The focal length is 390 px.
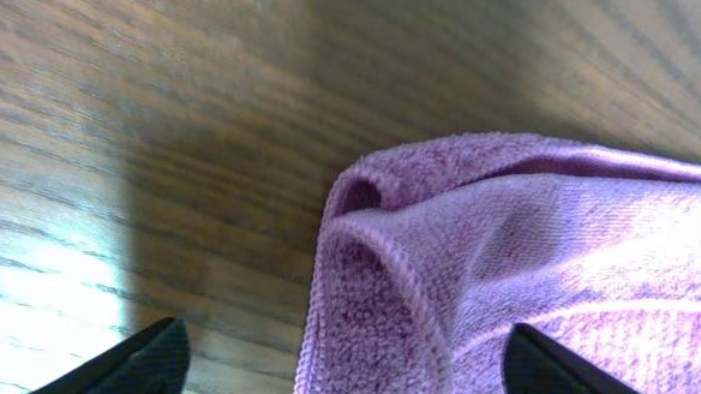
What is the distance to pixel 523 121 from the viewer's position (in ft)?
0.454

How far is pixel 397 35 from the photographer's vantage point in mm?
120

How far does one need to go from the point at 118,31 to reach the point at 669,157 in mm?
204

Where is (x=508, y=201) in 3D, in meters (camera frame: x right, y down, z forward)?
(0.046, 0.001, 0.114)

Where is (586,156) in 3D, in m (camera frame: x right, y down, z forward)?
(0.082, -0.014, 0.137)

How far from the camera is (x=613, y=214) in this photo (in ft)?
0.439

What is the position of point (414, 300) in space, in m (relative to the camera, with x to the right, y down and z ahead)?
(0.014, 0.023, 0.085)

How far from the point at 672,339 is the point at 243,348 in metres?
0.176

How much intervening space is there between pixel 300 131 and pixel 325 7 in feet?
0.119

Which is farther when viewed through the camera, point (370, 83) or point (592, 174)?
point (592, 174)

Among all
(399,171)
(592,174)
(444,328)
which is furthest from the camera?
(592,174)

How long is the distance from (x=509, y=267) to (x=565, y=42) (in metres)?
0.084

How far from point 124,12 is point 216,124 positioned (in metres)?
0.035

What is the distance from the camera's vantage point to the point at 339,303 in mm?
112

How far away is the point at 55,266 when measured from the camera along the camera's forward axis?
98 mm

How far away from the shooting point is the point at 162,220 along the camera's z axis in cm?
10.5

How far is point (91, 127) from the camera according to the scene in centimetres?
9.8

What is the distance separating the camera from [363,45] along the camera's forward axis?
4.61 inches

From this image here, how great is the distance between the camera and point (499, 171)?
0.122m

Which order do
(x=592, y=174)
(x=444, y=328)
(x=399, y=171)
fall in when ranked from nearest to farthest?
(x=444, y=328) < (x=399, y=171) < (x=592, y=174)

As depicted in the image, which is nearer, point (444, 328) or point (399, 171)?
point (444, 328)

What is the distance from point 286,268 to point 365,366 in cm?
3.8
